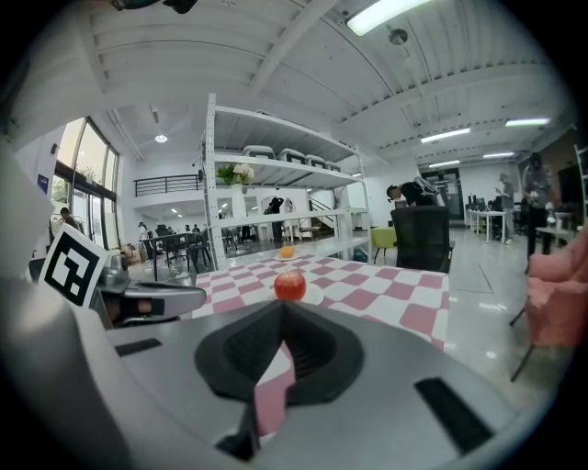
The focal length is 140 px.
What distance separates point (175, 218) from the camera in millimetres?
4891

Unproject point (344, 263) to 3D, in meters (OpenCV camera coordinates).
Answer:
(0.232, 0.124, 0.544)

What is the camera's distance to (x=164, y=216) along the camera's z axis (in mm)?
4610

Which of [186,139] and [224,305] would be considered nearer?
[224,305]

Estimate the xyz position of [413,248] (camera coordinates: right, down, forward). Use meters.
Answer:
(1.069, 0.122, 0.947)

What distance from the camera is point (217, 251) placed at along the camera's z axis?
30.25 inches

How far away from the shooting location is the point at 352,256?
2321mm

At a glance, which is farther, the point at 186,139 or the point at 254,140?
the point at 186,139

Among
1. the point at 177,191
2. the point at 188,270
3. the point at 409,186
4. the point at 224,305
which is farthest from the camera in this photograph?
the point at 177,191

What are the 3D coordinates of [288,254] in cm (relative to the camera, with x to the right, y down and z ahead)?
(-0.4, 11.1, 73.6)

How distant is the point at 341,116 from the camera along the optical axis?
212.6cm

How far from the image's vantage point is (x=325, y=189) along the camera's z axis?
2.198 meters

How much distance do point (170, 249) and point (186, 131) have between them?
4.065m

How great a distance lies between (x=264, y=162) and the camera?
3.035 ft

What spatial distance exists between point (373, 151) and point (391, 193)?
7.682 feet

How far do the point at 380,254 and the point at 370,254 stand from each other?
4.118 feet

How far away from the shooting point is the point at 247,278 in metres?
0.528

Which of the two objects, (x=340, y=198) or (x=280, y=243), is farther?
(x=280, y=243)

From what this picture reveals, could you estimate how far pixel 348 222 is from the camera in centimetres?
223.8

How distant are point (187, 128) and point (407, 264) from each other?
6.449m

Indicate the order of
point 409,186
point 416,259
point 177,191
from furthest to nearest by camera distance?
point 177,191, point 409,186, point 416,259

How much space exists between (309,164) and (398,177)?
4.690 m

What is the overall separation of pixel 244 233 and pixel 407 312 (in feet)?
18.674
